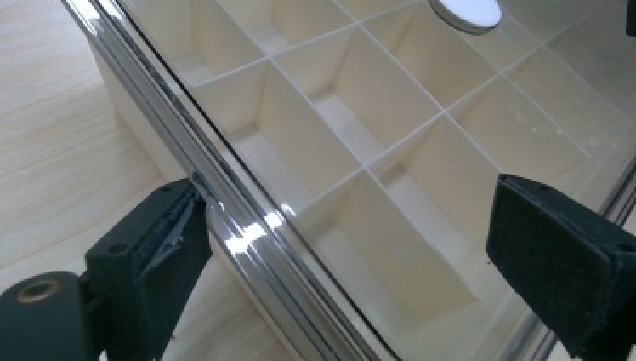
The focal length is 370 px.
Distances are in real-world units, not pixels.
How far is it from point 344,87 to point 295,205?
0.078 metres

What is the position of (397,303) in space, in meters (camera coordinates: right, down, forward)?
(0.037, 0.057, 0.173)

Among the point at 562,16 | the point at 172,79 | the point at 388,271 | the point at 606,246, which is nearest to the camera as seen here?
the point at 606,246

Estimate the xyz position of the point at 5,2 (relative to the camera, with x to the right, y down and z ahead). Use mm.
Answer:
(-166, -95, 190)

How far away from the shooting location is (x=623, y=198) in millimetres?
116

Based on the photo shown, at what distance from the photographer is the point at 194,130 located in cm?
8.4

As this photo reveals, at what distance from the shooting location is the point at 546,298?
0.078 metres

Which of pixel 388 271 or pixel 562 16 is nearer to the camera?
pixel 388 271

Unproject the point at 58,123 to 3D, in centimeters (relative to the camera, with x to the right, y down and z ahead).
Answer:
(-12.2, -2.7, 16.9)

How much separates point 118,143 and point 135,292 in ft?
0.432

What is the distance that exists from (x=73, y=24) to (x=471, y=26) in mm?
205

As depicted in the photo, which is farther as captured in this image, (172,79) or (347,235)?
(347,235)

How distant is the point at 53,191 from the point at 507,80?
9.15 inches

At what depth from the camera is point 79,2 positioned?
94 mm

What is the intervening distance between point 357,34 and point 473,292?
13.4cm

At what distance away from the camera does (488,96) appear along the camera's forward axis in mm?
213

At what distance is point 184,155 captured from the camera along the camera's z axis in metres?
0.085

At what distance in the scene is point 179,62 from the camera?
19.8cm

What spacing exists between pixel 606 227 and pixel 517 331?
1.22 inches

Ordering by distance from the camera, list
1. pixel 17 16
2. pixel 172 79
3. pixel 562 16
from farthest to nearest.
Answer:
pixel 562 16
pixel 17 16
pixel 172 79

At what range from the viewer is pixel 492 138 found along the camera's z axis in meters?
0.223

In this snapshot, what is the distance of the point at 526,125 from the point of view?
0.207 m

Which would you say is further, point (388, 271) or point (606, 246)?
point (388, 271)
